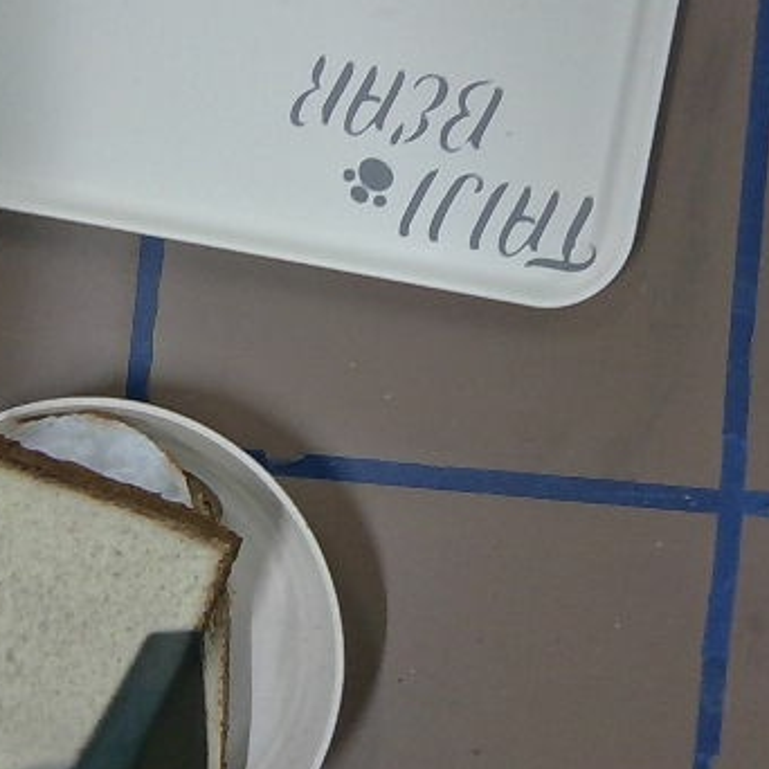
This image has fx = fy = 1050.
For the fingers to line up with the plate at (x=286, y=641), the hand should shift 7 cm left.
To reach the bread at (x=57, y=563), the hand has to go left.
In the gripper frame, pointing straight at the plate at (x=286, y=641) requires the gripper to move down.
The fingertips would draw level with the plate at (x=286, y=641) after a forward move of 25 cm.
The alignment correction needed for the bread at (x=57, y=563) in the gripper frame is 15 cm left and 7 cm down.
